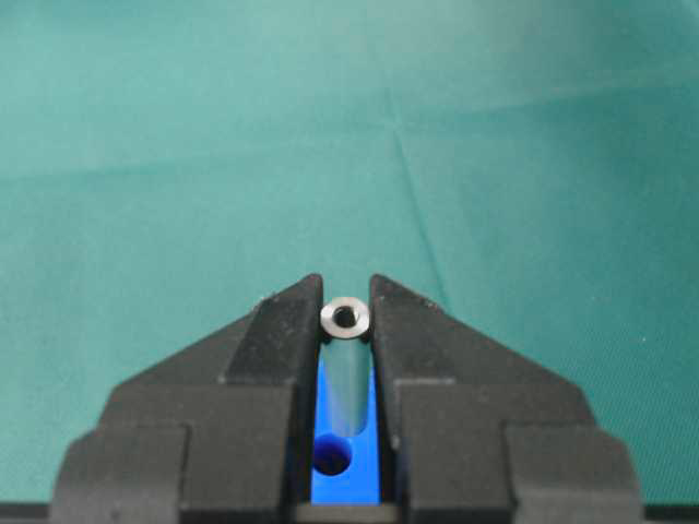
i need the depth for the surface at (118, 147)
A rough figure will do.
35 cm
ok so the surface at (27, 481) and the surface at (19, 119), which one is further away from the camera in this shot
The surface at (19, 119)
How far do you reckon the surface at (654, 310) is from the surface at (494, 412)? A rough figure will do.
24 cm
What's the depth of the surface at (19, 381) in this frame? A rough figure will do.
28 cm
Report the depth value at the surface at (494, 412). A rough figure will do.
9 cm
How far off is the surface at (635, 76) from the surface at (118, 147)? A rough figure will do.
28 cm
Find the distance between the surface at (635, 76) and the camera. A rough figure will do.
38 cm
